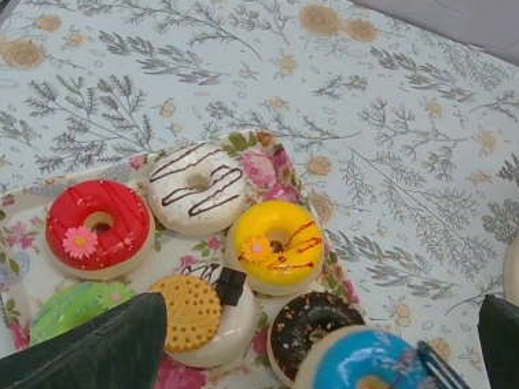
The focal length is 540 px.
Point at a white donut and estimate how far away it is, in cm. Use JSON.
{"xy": [197, 183], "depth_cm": 37.2}
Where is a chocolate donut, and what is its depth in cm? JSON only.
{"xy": [313, 315], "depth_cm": 35.2}
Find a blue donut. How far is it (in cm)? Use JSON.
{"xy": [364, 355], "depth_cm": 24.9}
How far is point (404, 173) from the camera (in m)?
0.457
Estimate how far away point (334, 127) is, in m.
0.460
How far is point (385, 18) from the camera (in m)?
0.531
